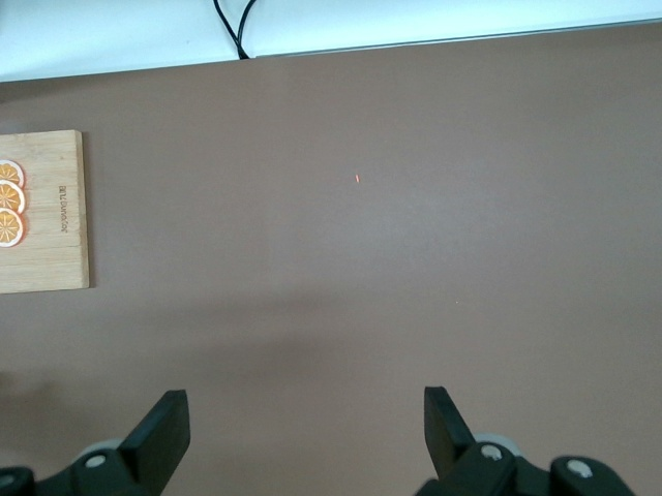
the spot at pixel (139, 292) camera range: 602mm
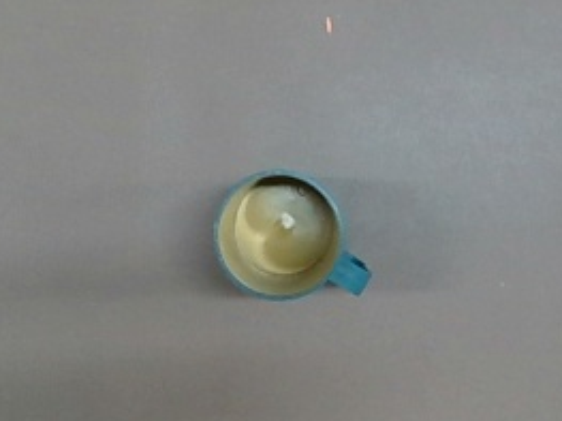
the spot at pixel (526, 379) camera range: 610mm
